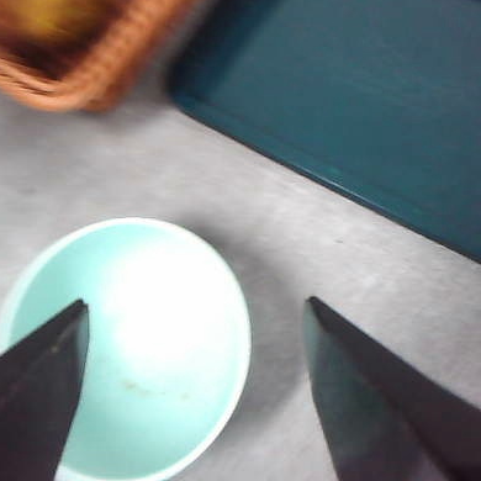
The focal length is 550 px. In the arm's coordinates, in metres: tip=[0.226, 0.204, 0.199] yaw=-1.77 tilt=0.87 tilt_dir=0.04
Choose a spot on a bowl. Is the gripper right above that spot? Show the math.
Bowl: at (196, 305)
Spot straight below the gripper: (287, 399)
Error right in the image ≈ -0.047 m
Error up in the image ≈ 0.049 m
Image right, in the arm's axes = (cos(yaw), sin(yaw)) = (cos(-1.77), sin(-1.77)) = (-0.198, -0.980)
Image up, in the arm's axes = (-sin(yaw), cos(yaw)) = (0.980, -0.198)
Move = error right × image right + error up × image up = -0.047 × (-0.198, -0.980) + 0.049 × (0.980, -0.198) = (0.057, 0.036) m
Goal = tip + move = (0.226, 0.204) + (0.057, 0.036) = (0.283, 0.240) m
Distance to move = √(0.057² + 0.036²) = 0.067 m
Lined up (within 0.02 m)? 0.067 ≥ 0.02, so no
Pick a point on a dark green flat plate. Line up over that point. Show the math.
Dark green flat plate: at (407, 99)
Spot straight below the gripper: (287, 399)
Error right in the image ≈ 0.081 m
Error up in the image ≈ 0.163 m
Image right, in the arm's axes = (cos(yaw), sin(yaw)) = (cos(-1.77), sin(-1.77)) = (-0.198, -0.980)
Image up, in the arm's axes = (-sin(yaw), cos(yaw)) = (0.980, -0.198)
Move = error right × image right + error up × image up = 0.081 × (-0.198, -0.980) + 0.163 × (0.980, -0.198) = (0.144, -0.112) m
Goal = tip + move = (0.226, 0.204) + (0.144, -0.112) = (0.370, 0.092) m
Distance to move = √(0.144² + (-0.112)²) = 0.182 m
Lined up before moving (within 0.02 m)? 0.182 ≥ 0.02, so no
